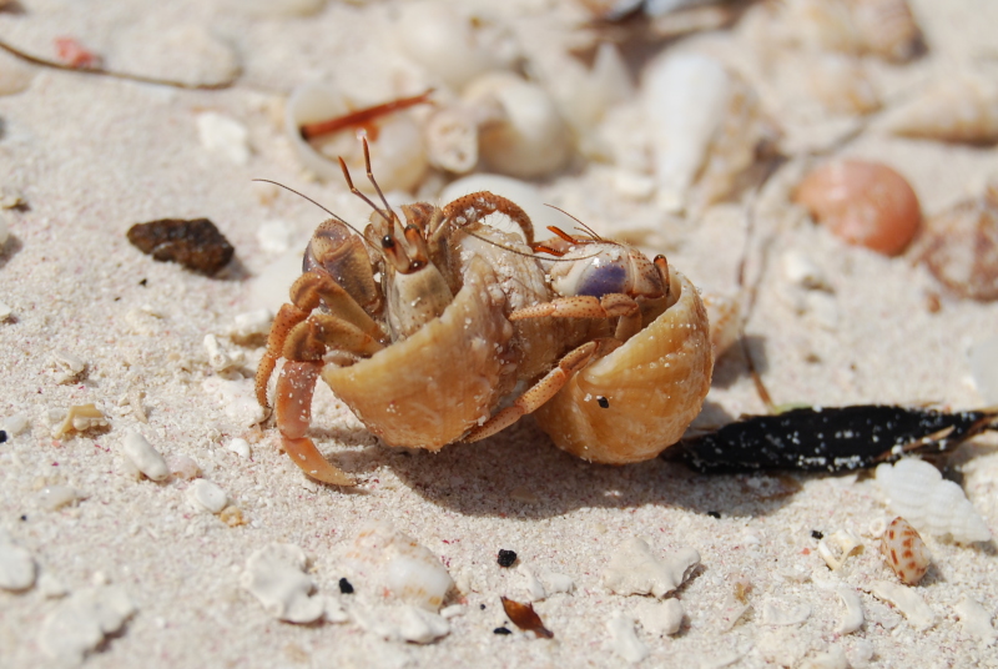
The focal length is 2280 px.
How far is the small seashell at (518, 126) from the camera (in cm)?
50.1
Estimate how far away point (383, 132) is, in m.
0.488
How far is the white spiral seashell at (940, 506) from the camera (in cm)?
37.4
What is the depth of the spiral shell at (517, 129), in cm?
50.1
